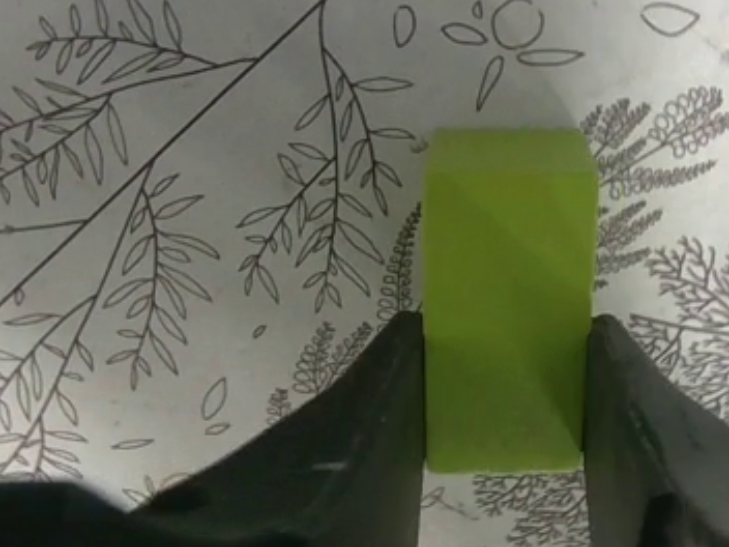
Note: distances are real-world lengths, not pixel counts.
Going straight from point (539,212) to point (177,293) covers 6.8 cm.
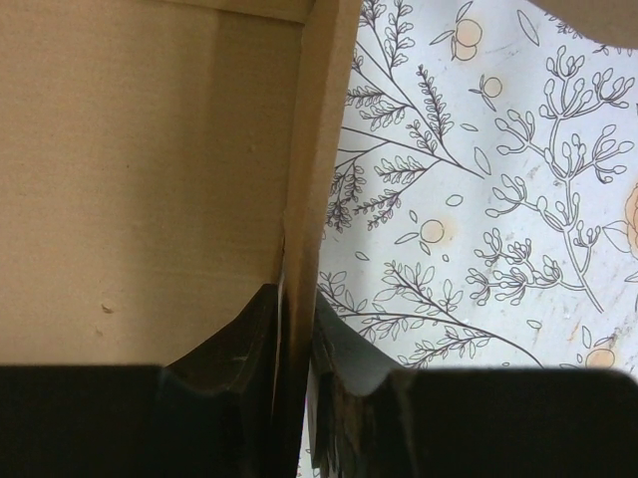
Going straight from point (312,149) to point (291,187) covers 2.2 cm.
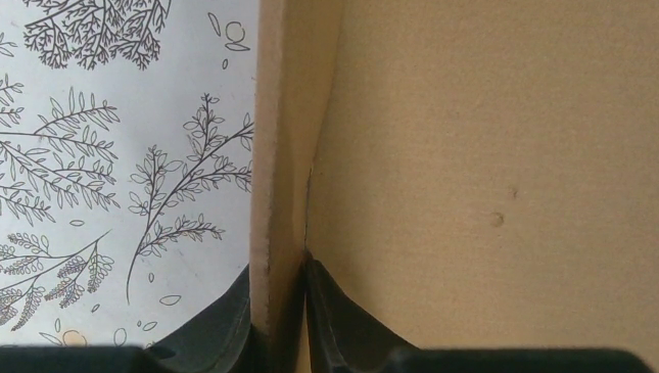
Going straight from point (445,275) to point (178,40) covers 11.4 cm.
